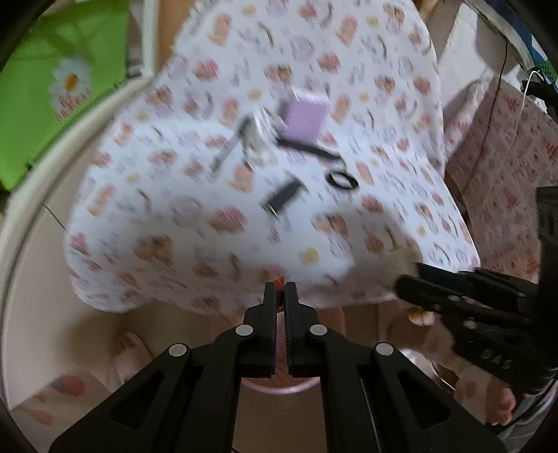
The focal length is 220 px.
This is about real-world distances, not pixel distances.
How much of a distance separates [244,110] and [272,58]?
0.087 meters

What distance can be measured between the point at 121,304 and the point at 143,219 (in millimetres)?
205

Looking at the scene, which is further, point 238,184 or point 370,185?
point 370,185

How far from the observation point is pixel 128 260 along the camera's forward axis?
15.8 centimetres

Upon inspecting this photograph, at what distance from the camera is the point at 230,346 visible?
6.6 centimetres

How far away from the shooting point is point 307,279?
18.9 centimetres

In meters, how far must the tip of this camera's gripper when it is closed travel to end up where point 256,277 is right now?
0.056

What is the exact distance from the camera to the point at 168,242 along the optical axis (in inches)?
6.59

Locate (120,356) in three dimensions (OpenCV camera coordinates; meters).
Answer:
(-0.389, 0.306, 0.354)

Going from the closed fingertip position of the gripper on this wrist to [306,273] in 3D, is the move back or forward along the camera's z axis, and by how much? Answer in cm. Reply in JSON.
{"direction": "forward", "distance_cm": 5.3}

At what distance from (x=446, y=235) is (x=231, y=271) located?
292 millimetres

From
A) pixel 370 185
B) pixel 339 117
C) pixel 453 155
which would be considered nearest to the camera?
pixel 370 185

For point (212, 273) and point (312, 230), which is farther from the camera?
point (312, 230)

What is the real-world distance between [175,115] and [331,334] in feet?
1.038

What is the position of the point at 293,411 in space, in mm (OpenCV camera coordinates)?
(41, 464, 413)

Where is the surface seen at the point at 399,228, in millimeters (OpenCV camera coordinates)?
(145, -5, 226)

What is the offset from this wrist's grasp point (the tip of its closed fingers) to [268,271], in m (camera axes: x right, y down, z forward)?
(-0.007, -0.002, 0.048)

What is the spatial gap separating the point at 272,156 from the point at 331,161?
0.080 meters

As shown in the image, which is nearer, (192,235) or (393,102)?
(192,235)

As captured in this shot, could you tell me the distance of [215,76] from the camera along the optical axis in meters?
0.214

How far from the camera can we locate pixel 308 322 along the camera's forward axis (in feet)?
0.272

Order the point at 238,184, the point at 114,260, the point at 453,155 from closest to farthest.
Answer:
the point at 114,260 → the point at 238,184 → the point at 453,155

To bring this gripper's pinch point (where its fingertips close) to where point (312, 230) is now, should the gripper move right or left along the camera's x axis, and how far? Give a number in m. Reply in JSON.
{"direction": "right", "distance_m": 0.033}

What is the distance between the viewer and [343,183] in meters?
0.250

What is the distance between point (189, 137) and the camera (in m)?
0.254

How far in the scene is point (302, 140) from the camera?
0.921 ft

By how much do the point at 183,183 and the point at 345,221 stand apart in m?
0.175
